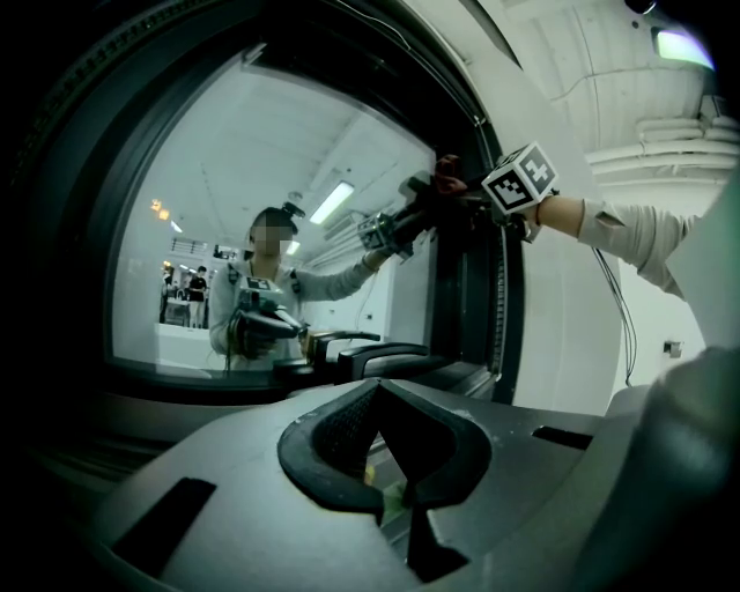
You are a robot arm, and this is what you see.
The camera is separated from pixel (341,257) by 392 centimeters.
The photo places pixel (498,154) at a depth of 35 centimeters.
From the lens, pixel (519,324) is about 31 centimeters away.
